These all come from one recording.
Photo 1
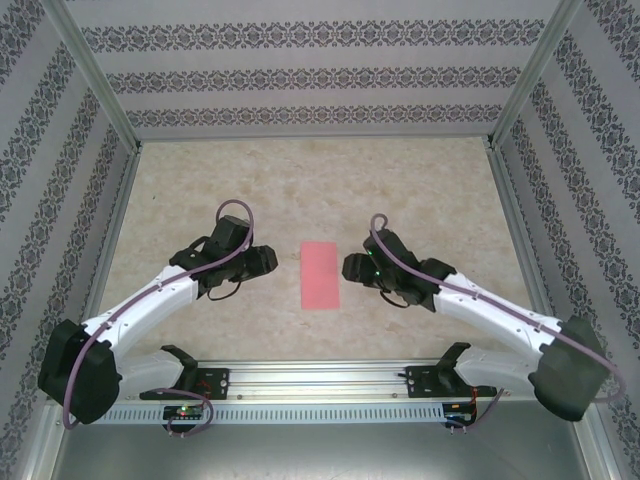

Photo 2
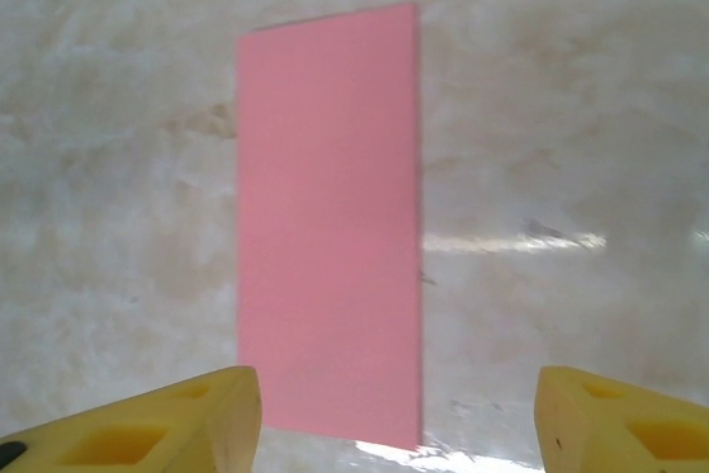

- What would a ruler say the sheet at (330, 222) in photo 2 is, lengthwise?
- Approx. 19.6 centimeters.
